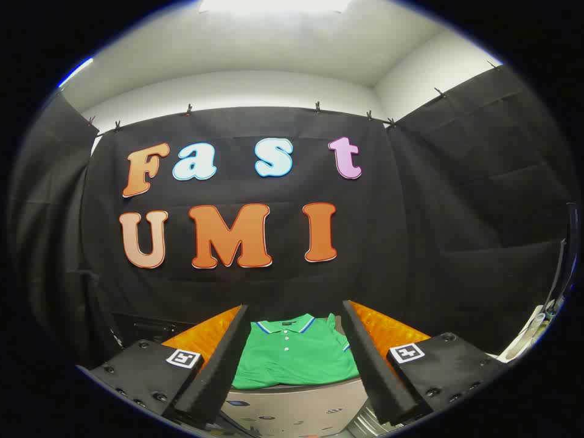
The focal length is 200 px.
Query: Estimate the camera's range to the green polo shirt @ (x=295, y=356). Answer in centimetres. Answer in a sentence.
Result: Looking through the camera, the green polo shirt @ (x=295, y=356) is about 32.5 cm away.
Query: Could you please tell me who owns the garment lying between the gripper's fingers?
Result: I'm sorry, but I can't tell who owns it from this photo.
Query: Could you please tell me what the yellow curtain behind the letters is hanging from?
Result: The curtain is black, not yellow; it's held up by clips.
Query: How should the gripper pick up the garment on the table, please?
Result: Please pinch a fold of the fabric gently and lift it slowly so that it doesn't snag or stretch.
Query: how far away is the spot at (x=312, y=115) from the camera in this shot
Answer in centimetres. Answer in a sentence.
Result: In camera coordinates, the spot at (x=312, y=115) has a depth of 121.1 cm.
